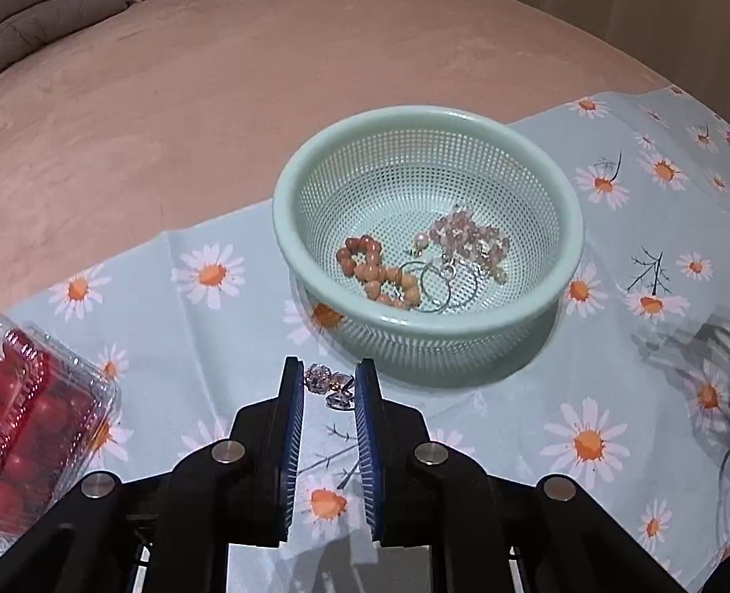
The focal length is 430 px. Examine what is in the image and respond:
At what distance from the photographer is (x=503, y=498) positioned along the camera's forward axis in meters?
0.074

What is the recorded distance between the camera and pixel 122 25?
0.746 metres

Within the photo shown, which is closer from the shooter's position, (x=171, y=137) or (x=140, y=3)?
(x=171, y=137)

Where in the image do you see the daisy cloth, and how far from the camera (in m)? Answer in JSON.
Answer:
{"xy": [589, 438], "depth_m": 0.248}

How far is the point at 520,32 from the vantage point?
0.598m

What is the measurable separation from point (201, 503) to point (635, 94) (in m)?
0.718

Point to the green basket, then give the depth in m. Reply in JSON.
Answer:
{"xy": [511, 306], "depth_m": 0.219}

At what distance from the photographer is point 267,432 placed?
8.8 centimetres

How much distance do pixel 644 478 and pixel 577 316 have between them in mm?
138

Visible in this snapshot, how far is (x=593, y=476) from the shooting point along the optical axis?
23.4 centimetres

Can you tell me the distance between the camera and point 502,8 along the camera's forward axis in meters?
0.684

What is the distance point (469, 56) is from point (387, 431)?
585 mm

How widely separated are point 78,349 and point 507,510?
0.334m

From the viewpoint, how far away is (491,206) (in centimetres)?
34.9

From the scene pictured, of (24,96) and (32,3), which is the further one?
(32,3)

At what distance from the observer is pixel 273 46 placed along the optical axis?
0.558 m

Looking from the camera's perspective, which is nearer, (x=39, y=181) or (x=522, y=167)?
(x=522, y=167)

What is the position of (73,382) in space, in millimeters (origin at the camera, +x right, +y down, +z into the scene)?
(-199, 64, 240)

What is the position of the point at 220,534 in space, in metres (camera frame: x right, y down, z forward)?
(-0.024, 0.042, 0.063)
